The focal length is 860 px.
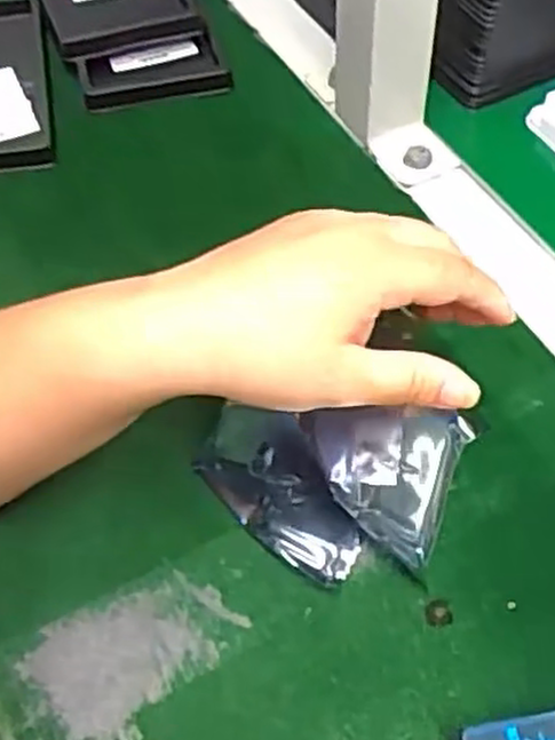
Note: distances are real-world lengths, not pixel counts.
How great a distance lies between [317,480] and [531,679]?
0.119 m

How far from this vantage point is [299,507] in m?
0.371

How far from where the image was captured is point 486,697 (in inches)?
12.74

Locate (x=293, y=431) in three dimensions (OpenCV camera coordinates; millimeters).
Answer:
(7, 28, 384)

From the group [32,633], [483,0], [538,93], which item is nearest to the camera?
[32,633]

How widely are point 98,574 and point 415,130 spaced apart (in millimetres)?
318

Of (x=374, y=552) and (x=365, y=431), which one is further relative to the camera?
(x=374, y=552)

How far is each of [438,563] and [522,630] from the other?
0.140 ft

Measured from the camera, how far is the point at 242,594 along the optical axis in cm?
35.5

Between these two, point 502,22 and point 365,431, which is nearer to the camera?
point 365,431

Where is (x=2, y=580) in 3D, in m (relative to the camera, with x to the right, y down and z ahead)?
(-0.113, 0.087, 0.360)

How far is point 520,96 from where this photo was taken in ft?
1.770

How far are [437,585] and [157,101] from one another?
1.149 feet

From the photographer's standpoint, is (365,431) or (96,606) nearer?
(365,431)

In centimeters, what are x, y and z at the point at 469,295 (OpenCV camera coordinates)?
(7.1, -2.7, 31.7)

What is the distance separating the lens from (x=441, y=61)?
1.755 ft

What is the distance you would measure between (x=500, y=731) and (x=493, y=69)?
15.23 inches

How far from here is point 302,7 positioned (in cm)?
60.8

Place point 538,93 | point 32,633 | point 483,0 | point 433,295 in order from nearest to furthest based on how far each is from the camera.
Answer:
point 433,295, point 32,633, point 483,0, point 538,93

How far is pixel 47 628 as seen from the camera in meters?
0.349

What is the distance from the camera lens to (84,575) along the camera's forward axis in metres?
0.362

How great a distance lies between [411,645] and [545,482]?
0.096 metres

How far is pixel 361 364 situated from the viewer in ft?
0.991
